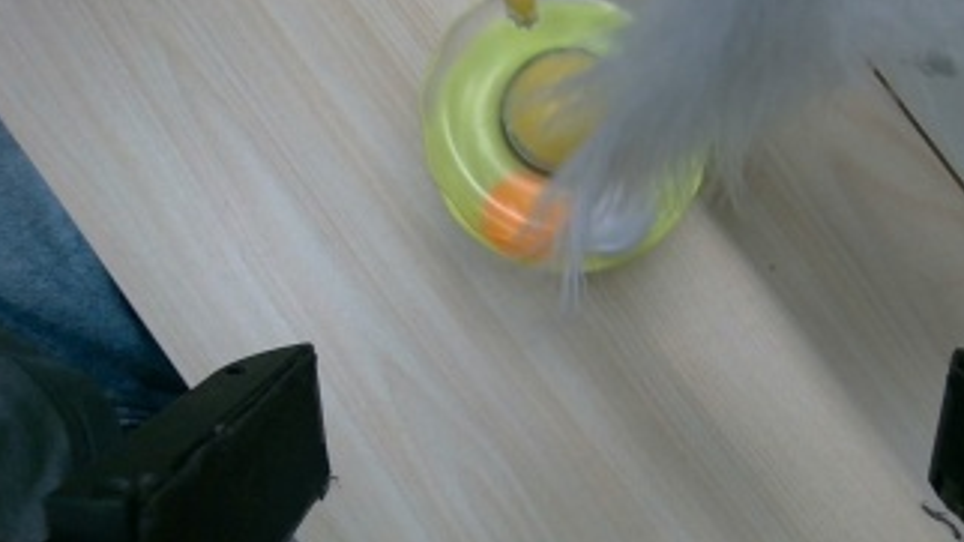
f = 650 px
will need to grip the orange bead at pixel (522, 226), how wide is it 2.4cm
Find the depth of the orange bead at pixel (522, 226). 18.8cm
